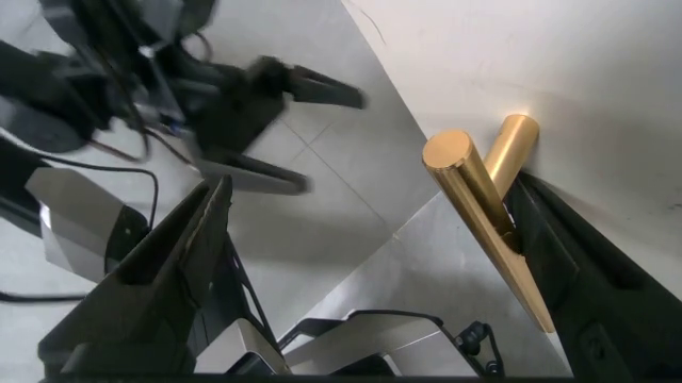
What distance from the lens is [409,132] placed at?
690mm

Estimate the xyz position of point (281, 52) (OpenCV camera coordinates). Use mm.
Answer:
(-87, -208, 524)

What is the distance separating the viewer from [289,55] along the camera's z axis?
1.737 ft

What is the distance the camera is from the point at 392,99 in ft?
2.083

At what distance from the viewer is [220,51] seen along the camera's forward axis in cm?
49.9

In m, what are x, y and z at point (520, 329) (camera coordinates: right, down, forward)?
(0.342, 0.262, 0.666)

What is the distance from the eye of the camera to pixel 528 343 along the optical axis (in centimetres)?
64.8

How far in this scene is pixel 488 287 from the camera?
74.2cm

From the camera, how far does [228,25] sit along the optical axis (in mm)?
480

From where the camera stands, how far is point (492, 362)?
667 millimetres

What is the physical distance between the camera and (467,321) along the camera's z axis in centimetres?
73.0
